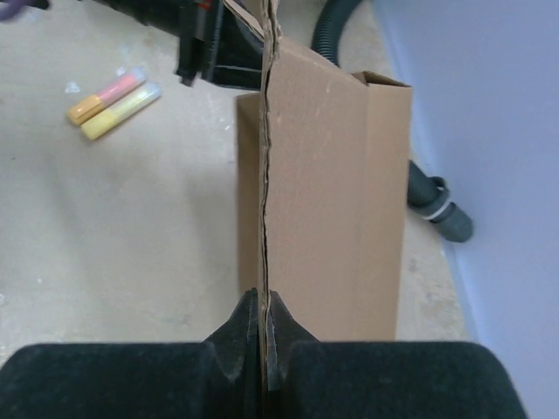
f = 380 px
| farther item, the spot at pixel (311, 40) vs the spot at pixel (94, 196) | The spot at pixel (311, 40). |
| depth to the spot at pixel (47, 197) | 47 cm. |
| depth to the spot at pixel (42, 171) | 47 cm. |
